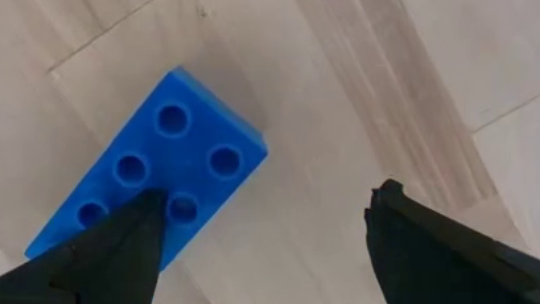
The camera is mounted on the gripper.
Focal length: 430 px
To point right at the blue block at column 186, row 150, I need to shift 1.9 cm left and 1.5 cm up.
